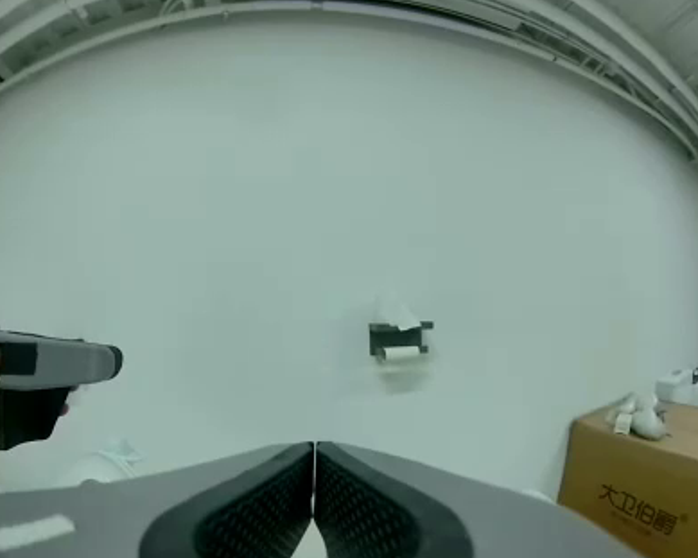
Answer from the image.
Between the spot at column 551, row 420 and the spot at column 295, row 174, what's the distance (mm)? 1330 mm
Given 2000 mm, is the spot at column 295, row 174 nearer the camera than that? Yes
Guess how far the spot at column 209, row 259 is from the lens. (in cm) 76.4 cm
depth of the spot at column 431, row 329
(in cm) 77.1 cm
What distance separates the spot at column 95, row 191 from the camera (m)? 0.725 m
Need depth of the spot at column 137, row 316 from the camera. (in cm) 69.4 cm
